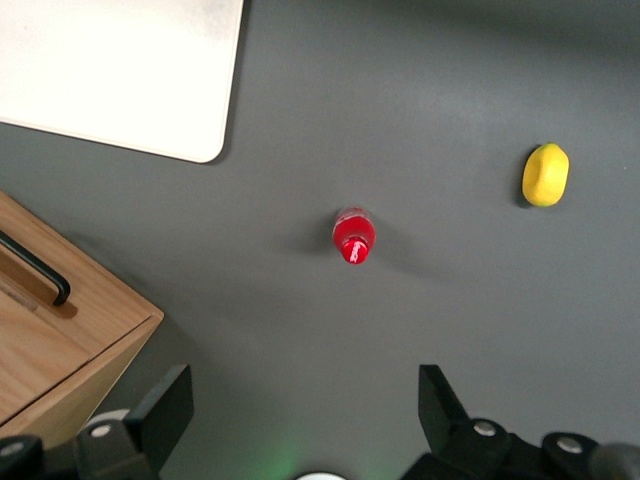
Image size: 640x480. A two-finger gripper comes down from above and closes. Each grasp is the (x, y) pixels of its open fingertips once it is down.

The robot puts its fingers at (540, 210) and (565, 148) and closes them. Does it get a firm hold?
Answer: Yes

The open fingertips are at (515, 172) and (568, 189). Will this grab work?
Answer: Yes

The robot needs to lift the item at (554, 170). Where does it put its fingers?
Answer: [[523, 153], [562, 198]]

